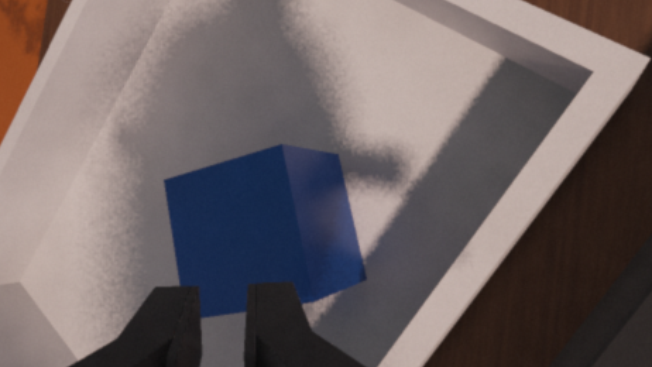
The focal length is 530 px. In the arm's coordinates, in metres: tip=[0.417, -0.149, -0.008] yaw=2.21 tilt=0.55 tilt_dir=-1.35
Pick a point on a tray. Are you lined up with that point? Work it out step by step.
Tray: at (249, 72)
Going straight down, the gripper lands at: (286, 296)
Gap right in the image ~ -0.037 m
Gap up in the image ~ 0.083 m
Image right, in the arm's axes = (cos(yaw), sin(yaw)) = (cos(2.21), sin(2.21)) = (-0.597, 0.803)
Image up, in the arm's axes = (-sin(yaw), cos(yaw)) = (-0.803, -0.597)
Move = gap right * image right + gap up * image up = -0.037 * (-0.597, 0.803) + 0.083 * (-0.803, -0.597) = (-0.045, -0.079) m
Goal = tip + move = (0.417, -0.149) + (-0.045, -0.079) = (0.372, -0.228) m
Length of the move = sqrt((-0.045)**2 + (-0.079)**2) = 0.091 m
Lined up (within 0.02 m)? 0.091 >= 0.02, so no
